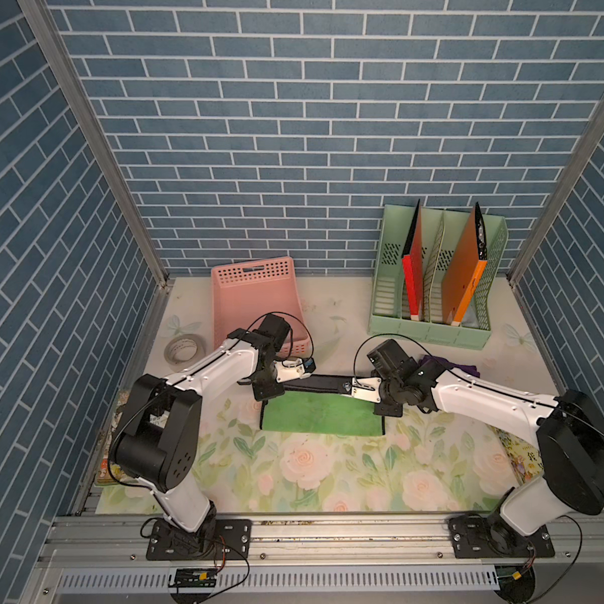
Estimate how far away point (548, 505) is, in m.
0.539
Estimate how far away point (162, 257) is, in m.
1.205
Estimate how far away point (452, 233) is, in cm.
105.4
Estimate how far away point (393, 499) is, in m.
0.808
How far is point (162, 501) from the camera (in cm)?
54.0
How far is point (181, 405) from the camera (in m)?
0.468
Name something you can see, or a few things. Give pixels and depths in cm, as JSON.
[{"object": "orange folder", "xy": [459, 288], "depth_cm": 93.5}, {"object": "aluminium base rail", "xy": [357, 558], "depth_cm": 73.7}]
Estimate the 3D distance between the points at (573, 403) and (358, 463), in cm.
50.6
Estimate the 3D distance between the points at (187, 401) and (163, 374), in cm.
58.5
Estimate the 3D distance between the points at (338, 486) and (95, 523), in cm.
51.8
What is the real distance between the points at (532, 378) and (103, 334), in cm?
112.9
